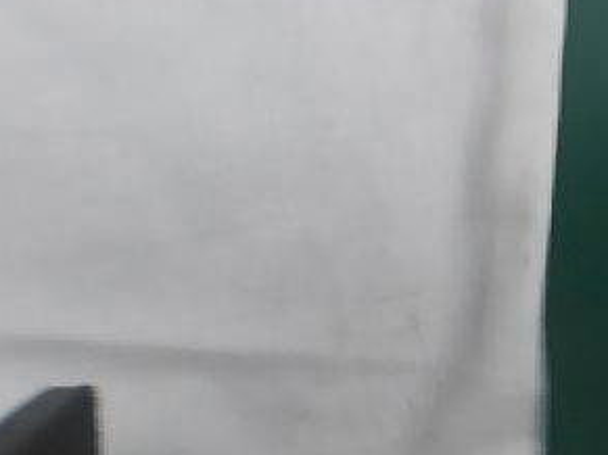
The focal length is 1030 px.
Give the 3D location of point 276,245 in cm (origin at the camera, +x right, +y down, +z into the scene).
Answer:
(-0.5, 0.3, 19.0)

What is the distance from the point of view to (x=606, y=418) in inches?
7.47

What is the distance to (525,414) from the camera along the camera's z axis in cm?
19.0

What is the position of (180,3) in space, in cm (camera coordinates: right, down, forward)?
(-2.1, -3.9, 18.0)

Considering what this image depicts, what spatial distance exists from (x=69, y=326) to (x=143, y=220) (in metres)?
0.026

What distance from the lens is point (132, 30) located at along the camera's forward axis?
0.598ft

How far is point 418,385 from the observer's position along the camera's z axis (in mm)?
192

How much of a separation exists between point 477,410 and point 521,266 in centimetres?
2.9

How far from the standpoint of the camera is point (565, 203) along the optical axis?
0.180 meters

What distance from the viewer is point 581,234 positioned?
18.1 centimetres

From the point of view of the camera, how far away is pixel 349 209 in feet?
0.609

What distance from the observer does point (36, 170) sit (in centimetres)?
19.2

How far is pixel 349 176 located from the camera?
7.25 inches

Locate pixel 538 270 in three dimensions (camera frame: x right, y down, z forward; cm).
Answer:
(4.2, 0.8, 18.2)

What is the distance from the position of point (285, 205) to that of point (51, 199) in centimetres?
4.3

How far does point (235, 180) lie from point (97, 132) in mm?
26

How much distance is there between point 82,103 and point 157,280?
35mm

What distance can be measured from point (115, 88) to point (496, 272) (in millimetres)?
75
